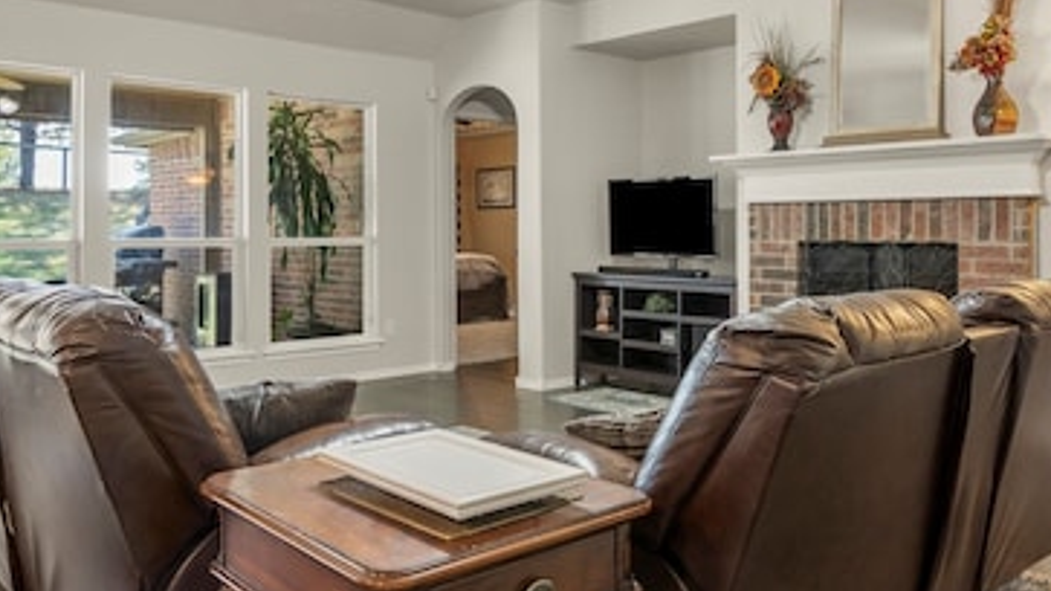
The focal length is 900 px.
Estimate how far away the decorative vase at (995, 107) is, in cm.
434.4
